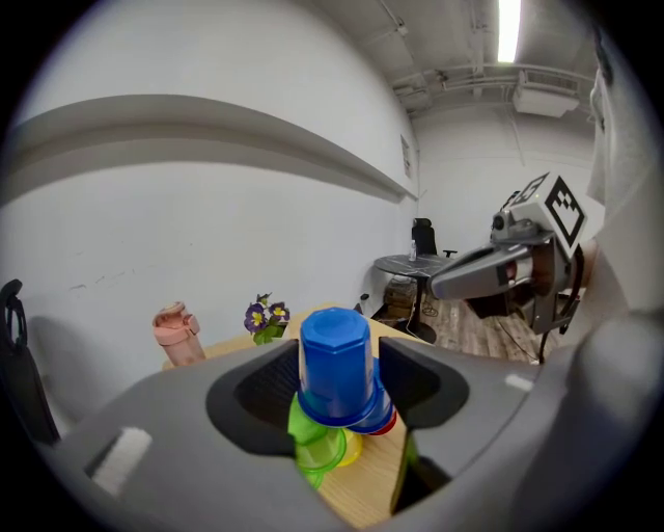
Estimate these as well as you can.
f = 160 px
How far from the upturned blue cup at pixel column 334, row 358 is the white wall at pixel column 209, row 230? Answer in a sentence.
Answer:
That's roughly 62.5 cm.
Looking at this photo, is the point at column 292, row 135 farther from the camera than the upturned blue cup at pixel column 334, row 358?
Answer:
yes
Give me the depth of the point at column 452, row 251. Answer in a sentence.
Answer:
It's about 197.3 cm away.
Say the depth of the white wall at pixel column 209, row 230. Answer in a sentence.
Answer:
The white wall at pixel column 209, row 230 sits about 47.1 cm away.
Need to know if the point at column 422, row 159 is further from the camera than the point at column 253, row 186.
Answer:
yes
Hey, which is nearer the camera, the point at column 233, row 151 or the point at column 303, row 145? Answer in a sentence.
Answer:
It's the point at column 233, row 151.
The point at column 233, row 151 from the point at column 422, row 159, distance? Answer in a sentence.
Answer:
It's about 272.9 cm.
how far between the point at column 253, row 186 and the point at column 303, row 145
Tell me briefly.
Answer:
approx 35.1 cm
